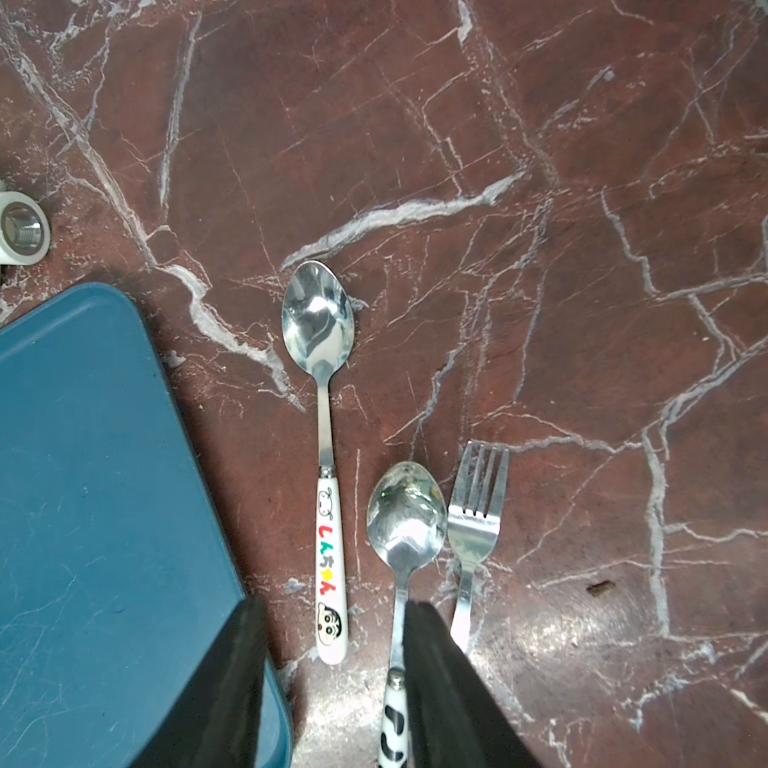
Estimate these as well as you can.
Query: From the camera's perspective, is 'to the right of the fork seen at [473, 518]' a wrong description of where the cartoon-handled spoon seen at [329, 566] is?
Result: yes
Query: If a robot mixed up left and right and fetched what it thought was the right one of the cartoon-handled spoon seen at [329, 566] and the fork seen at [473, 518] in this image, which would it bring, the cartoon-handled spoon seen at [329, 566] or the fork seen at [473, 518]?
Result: the cartoon-handled spoon
